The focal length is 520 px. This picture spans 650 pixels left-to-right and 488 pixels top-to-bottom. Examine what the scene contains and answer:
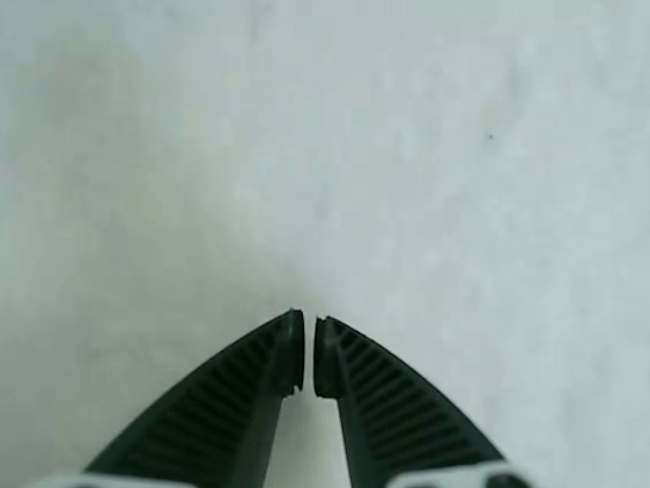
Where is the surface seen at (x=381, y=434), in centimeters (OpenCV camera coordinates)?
(1.0, 3.3, 9.0)

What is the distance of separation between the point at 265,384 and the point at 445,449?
0.119ft

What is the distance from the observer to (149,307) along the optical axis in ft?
0.45

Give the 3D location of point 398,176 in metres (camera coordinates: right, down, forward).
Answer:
(0.019, -0.017, 0.135)

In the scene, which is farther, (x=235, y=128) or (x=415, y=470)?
(x=235, y=128)

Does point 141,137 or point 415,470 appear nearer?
point 415,470

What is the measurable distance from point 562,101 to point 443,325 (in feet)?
0.21

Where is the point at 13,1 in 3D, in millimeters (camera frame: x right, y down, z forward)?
(-88, -68, 149)

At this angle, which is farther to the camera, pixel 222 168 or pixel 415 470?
pixel 222 168

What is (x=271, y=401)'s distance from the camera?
104 millimetres

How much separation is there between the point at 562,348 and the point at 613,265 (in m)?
0.02

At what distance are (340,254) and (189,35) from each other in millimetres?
73

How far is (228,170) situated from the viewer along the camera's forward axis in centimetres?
13.9

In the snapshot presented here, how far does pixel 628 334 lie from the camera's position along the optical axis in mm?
127

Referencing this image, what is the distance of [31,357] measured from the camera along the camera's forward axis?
13.7 centimetres

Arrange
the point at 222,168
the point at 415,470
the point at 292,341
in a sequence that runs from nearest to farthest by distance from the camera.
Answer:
the point at 415,470 → the point at 292,341 → the point at 222,168

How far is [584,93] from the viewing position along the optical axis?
0.13 m

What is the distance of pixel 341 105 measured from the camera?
0.454 ft

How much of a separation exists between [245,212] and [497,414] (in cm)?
8.1

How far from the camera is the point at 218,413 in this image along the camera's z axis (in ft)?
0.31

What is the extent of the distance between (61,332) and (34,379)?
0.55 inches

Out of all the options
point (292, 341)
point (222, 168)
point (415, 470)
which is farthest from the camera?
point (222, 168)

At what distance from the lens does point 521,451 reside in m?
0.13
